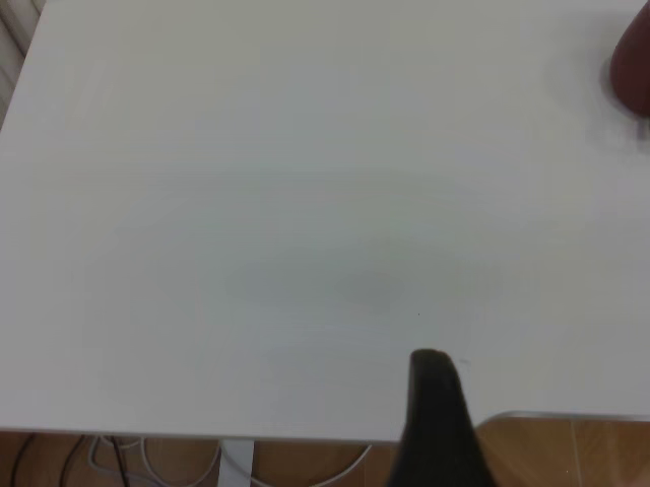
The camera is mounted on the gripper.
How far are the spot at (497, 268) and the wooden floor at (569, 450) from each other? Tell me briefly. Approximately 631 mm.
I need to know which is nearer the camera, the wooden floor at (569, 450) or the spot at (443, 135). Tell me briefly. I'd say the spot at (443, 135).
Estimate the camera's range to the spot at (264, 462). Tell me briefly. 1007 mm from the camera.
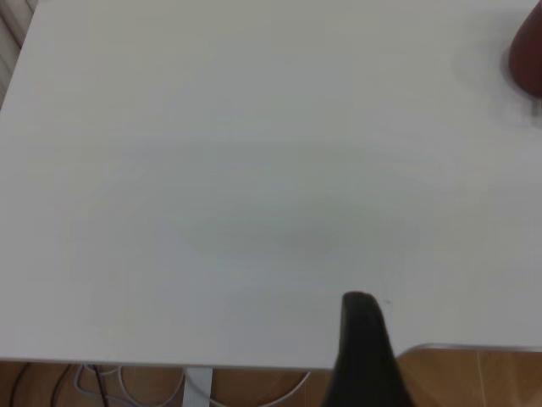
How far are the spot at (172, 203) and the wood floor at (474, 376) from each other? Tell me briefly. Approximately 753 mm.
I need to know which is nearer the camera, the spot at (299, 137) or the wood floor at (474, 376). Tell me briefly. I'd say the spot at (299, 137).
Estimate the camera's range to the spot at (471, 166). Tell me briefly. 523 mm from the camera.
